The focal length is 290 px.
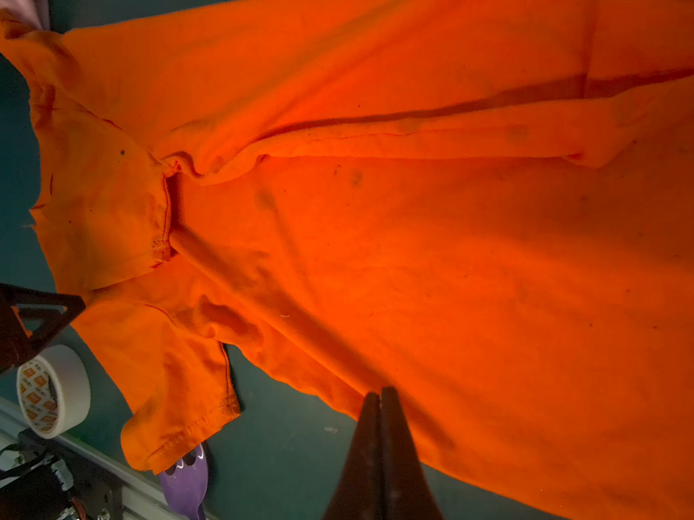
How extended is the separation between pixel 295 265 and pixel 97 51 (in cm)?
28.2

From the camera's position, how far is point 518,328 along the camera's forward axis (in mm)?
162

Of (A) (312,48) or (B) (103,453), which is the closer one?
(A) (312,48)

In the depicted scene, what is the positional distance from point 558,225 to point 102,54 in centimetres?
40.6

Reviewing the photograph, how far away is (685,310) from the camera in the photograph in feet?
0.42

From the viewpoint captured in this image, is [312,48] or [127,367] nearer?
[312,48]

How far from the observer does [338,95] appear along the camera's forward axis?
0.627 ft

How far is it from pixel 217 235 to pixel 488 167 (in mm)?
213

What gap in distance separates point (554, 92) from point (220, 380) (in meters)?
0.31

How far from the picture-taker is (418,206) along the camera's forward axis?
0.585 ft

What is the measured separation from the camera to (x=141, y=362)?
1.058 feet

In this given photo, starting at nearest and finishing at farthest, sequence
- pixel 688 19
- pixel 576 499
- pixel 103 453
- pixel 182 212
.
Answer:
pixel 688 19, pixel 576 499, pixel 182 212, pixel 103 453

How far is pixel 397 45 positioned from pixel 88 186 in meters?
0.33

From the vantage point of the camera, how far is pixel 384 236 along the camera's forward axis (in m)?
0.19

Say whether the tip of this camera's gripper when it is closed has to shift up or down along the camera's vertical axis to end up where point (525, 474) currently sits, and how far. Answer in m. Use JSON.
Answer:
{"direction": "down", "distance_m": 0.074}

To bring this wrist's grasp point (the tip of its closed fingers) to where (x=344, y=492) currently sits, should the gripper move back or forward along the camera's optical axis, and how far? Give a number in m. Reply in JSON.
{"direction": "back", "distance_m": 0.034}

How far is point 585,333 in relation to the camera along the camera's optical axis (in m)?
0.15

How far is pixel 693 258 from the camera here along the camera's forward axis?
12.6 centimetres

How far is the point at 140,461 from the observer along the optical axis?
29.9 centimetres

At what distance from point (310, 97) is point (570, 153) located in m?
0.16

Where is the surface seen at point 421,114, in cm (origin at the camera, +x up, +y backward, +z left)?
(8.3, -17.1, -4.6)

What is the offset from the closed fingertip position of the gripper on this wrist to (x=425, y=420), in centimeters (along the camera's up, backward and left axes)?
(-5.3, -9.7, -4.5)

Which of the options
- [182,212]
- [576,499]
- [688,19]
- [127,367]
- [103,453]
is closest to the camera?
[688,19]

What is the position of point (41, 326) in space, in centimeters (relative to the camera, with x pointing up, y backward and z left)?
(-5.2, -27.6, 25.9)

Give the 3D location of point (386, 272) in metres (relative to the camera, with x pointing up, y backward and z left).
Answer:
(-0.008, -0.193, -0.027)

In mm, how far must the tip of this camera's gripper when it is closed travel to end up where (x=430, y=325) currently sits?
100

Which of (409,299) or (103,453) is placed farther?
(103,453)
